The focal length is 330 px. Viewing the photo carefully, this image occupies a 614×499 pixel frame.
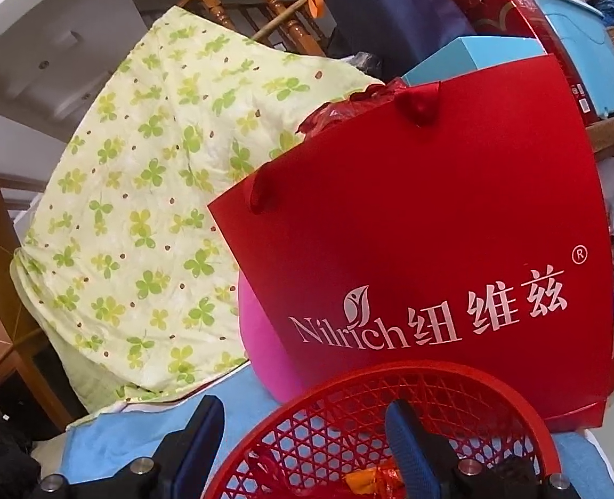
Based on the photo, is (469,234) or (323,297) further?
(323,297)

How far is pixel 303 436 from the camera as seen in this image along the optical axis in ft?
0.85

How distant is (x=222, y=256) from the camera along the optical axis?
41.86 inches

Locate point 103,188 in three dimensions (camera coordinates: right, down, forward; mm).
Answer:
(-759, -265, 1046)

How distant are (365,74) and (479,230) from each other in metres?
0.55

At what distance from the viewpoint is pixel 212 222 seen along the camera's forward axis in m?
1.06

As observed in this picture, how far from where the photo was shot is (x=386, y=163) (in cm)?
19.2

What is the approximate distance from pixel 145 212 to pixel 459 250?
1.11 metres

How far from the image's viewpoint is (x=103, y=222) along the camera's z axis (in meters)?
1.04

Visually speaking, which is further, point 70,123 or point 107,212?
point 70,123

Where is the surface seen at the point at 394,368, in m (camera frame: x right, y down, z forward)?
(0.071, 0.094, 0.243)

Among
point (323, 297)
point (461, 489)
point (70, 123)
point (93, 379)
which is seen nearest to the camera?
point (461, 489)

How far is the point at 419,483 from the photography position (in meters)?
0.07

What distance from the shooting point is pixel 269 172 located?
22.8 cm

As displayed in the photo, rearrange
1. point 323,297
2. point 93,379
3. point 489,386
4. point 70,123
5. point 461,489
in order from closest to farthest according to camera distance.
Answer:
point 461,489
point 489,386
point 323,297
point 93,379
point 70,123

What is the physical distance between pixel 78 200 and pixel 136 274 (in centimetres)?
40.7

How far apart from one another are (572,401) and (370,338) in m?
0.21

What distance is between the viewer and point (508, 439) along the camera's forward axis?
160 mm

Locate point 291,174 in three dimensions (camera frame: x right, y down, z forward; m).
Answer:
(-0.010, -0.052, 0.220)

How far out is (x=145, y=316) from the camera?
3.346 ft

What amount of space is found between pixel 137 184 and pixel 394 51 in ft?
3.09

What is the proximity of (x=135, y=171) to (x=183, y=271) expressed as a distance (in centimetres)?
42.4

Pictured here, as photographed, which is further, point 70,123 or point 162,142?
point 70,123
